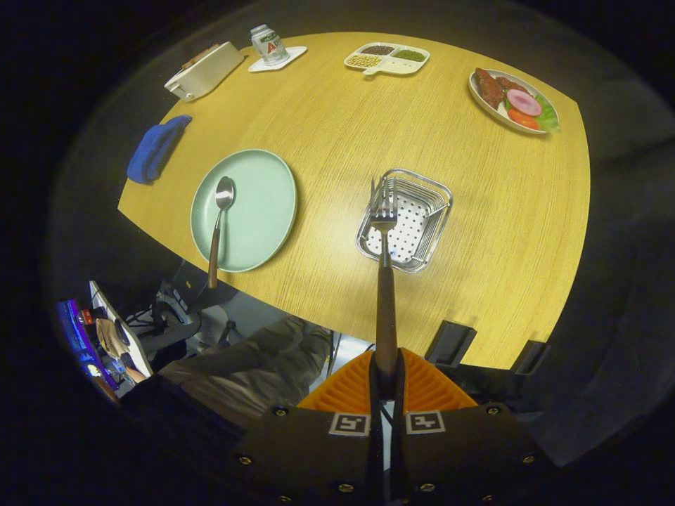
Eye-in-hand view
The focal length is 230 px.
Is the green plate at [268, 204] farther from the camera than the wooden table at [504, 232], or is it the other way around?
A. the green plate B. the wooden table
A.

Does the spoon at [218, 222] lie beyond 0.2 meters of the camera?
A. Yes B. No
A.

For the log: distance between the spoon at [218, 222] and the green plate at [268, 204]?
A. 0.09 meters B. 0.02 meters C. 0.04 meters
A.

